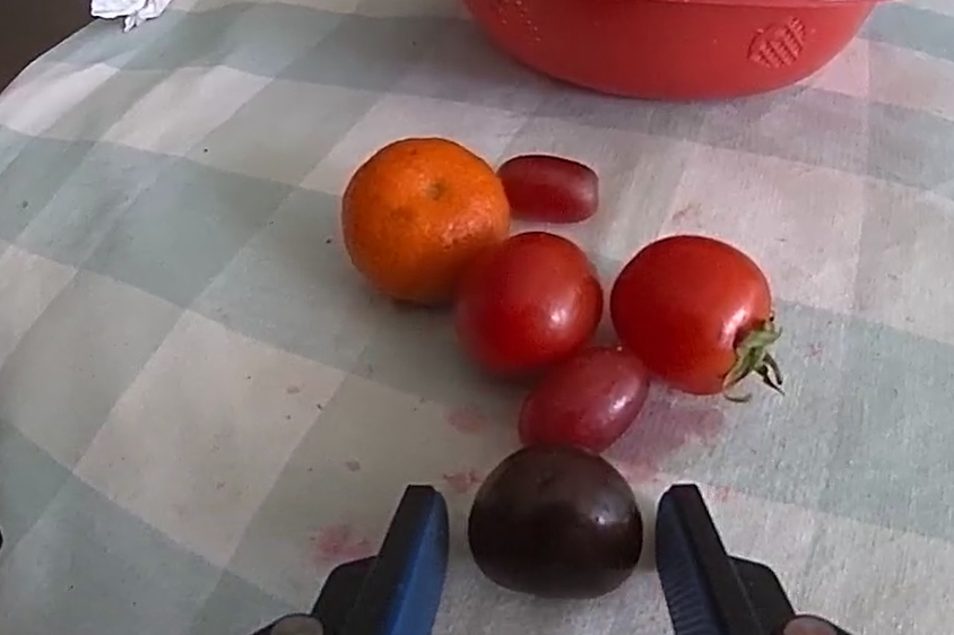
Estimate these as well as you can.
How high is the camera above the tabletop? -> 12.7 cm
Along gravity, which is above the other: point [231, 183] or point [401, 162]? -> point [401, 162]
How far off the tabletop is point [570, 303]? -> 2.3 cm
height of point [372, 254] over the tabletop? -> 1.9 cm
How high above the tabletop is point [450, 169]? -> 2.9 cm
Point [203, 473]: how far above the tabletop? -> 0.0 cm
